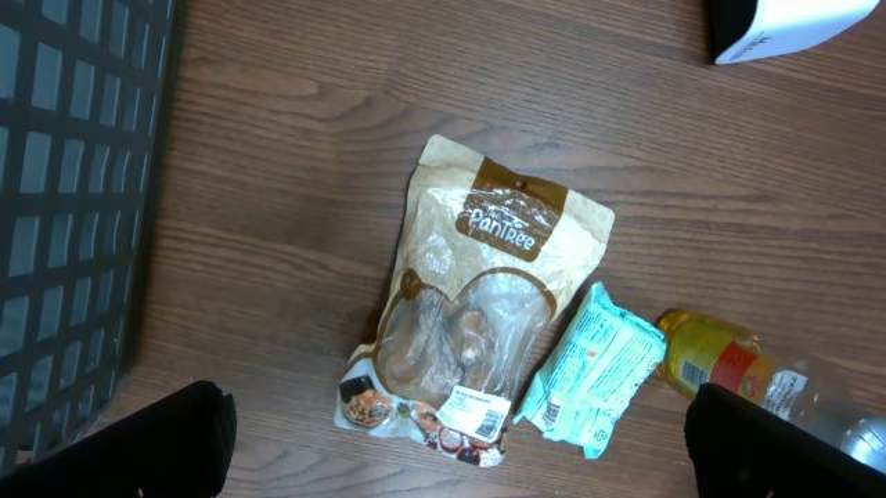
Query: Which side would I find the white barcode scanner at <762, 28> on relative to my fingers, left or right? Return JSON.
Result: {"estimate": "right"}
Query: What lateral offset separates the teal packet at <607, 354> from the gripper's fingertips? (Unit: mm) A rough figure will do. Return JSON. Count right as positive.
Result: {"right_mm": 121}
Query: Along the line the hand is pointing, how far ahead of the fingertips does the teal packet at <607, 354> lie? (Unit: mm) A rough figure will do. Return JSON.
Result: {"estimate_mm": 197}
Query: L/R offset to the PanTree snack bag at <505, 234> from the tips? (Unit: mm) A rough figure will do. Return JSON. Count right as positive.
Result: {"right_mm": 44}
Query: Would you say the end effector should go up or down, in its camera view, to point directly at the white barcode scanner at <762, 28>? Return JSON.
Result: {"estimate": "up"}
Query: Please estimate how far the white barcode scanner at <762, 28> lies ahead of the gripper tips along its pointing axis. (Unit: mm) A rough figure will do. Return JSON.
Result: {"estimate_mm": 258}
